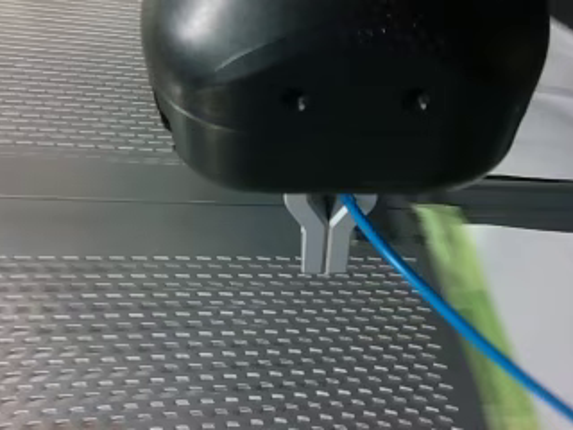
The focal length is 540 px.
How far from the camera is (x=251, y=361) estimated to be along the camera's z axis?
0.48 meters

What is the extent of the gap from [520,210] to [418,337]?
9.52 inches

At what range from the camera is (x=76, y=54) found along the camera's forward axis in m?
0.66

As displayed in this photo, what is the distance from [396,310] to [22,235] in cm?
36.3

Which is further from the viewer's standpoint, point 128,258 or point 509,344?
point 509,344

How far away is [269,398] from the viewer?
460 millimetres

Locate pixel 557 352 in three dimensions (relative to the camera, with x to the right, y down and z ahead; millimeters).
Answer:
(276, 140, 553)

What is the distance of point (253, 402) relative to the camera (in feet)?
1.49

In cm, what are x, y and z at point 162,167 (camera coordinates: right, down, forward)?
(-13.3, -5.1, 58.5)

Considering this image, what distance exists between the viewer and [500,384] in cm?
51.4

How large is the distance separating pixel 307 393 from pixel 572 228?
406mm

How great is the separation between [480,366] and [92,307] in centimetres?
36.5

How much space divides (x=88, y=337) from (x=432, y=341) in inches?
12.48

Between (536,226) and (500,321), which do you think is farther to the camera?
(536,226)

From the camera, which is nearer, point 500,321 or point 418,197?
point 500,321

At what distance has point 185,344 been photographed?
0.47 m

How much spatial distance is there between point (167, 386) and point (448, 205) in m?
0.38

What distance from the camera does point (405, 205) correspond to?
0.63 meters

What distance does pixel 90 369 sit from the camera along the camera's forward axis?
441 millimetres

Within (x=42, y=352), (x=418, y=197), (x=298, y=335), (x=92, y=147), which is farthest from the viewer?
(x=418, y=197)

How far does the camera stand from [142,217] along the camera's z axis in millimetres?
541

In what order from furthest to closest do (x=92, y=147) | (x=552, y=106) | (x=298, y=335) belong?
1. (x=552, y=106)
2. (x=92, y=147)
3. (x=298, y=335)

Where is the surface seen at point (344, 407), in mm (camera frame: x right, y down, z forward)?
(51, 168, 470)
